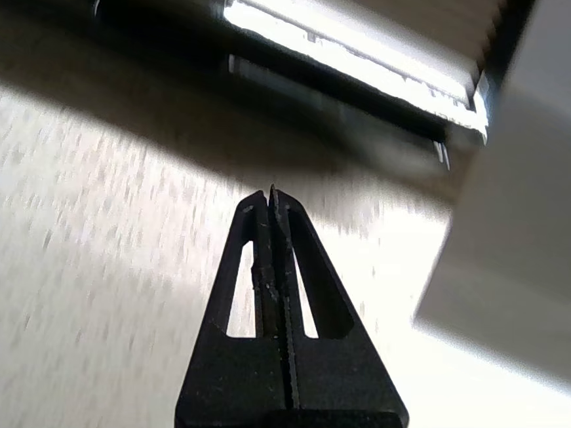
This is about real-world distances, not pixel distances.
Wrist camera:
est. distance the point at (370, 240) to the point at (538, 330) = 251 mm
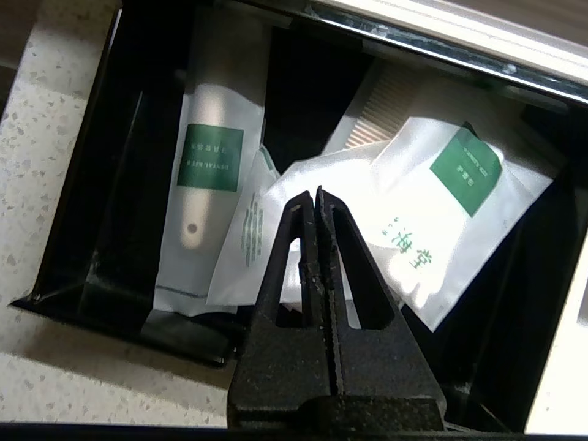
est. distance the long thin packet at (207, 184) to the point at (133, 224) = 44 mm
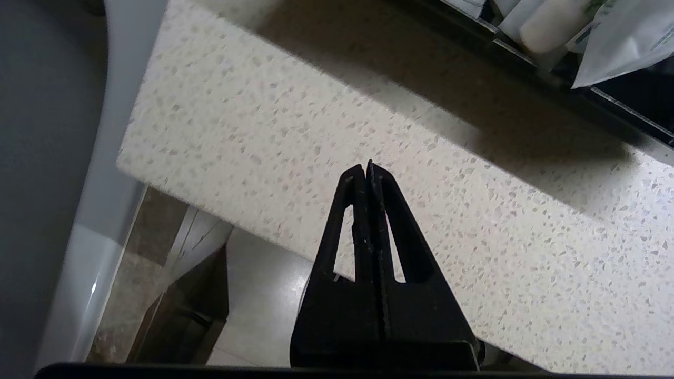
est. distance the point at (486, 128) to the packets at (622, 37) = 75 mm
